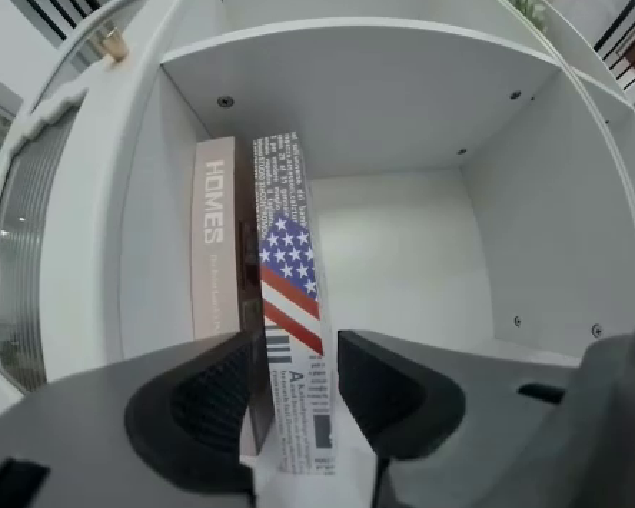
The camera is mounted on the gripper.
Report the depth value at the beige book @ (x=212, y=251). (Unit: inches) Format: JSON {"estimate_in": 5.9}
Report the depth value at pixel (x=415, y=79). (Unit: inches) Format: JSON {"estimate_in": 5.9}
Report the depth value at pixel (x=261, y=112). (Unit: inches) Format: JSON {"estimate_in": 6.8}
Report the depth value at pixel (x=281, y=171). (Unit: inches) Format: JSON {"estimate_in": 5.7}
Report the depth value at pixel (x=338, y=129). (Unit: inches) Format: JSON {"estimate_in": 8.5}
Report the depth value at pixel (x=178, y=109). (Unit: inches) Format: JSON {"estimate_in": 5.0}
